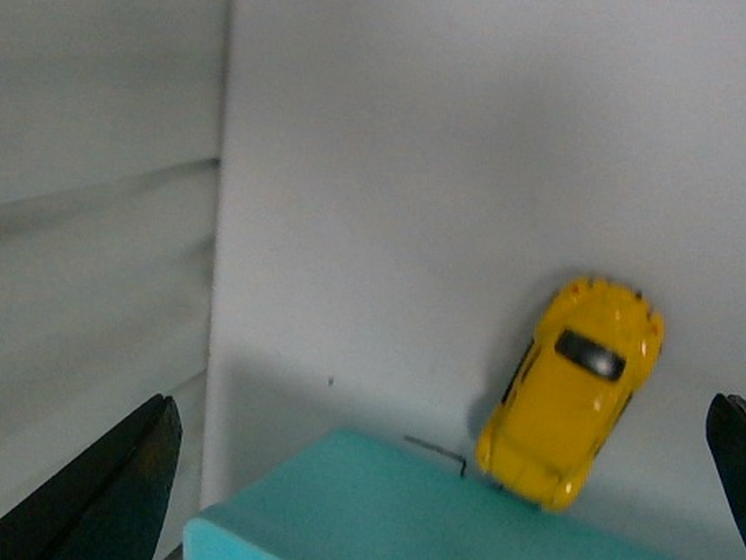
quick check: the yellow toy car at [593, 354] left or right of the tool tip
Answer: right
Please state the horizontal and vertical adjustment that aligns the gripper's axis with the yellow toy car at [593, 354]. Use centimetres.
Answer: 7.3 right; 8.4 down
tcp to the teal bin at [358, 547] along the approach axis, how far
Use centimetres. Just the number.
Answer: 9.3
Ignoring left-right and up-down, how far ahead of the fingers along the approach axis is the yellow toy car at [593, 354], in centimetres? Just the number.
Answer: 11.8
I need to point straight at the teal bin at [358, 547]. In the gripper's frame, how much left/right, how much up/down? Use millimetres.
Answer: 15 left; 161 down
